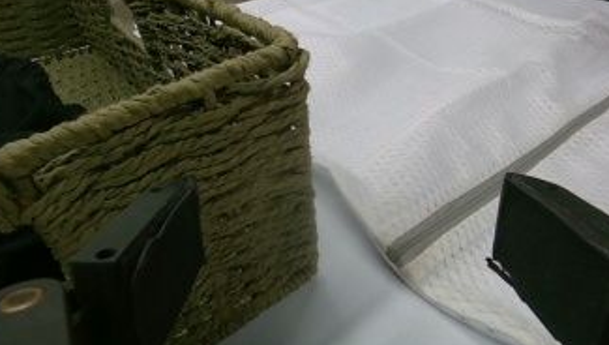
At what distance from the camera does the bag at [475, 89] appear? 33 centimeters
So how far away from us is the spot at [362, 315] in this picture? 19 centimeters
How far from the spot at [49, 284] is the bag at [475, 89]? 34 centimeters
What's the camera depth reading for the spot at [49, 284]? 6 centimeters
